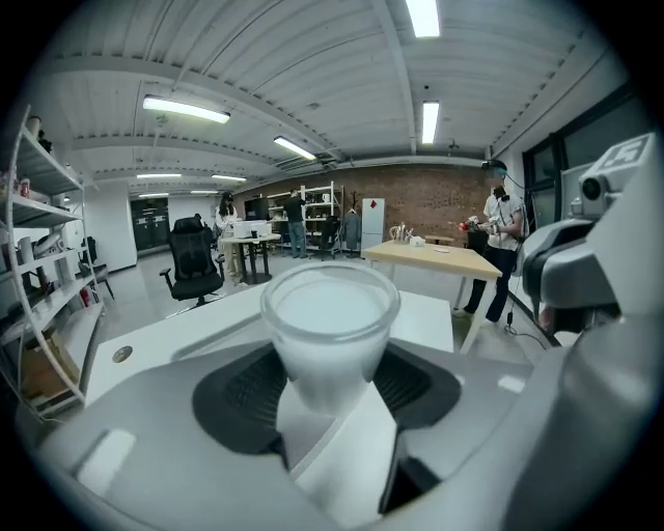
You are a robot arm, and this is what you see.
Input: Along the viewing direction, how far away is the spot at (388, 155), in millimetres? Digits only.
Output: 2764
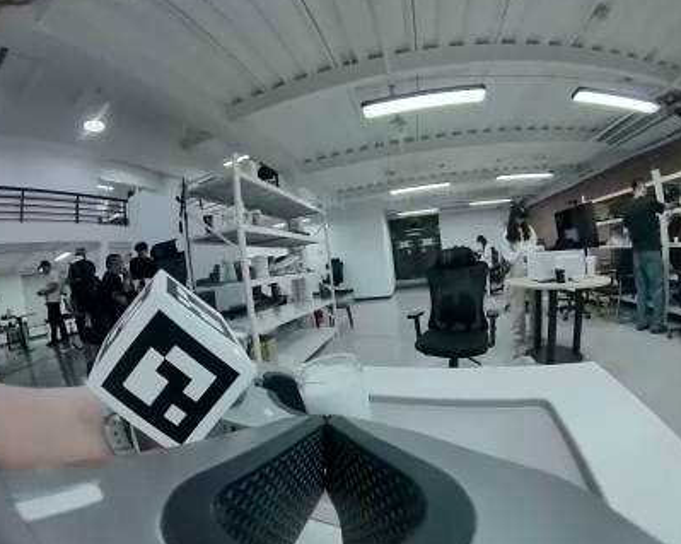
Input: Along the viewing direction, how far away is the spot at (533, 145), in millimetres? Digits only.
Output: 2977
